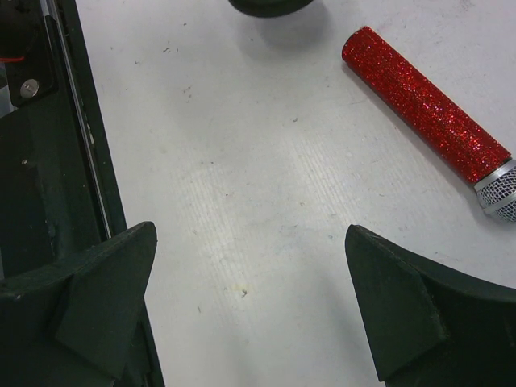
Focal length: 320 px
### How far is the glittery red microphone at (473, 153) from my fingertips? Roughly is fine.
0.23 m.

